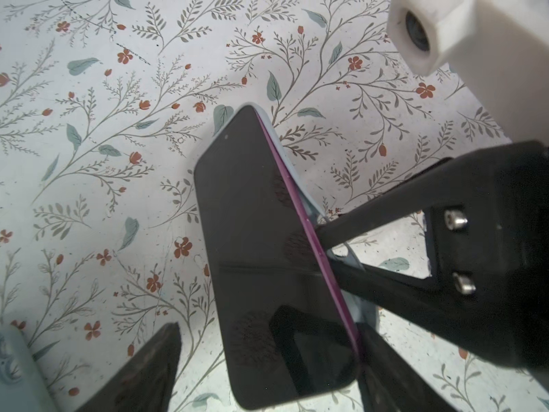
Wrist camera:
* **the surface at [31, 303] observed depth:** 7.3 in.
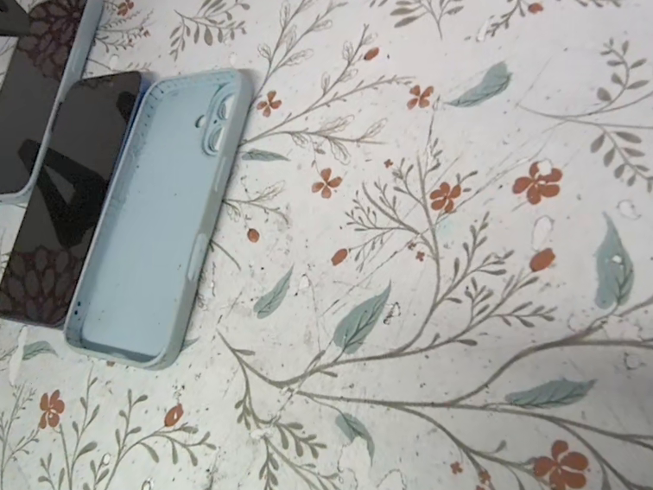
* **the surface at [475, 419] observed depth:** 7.7 in.
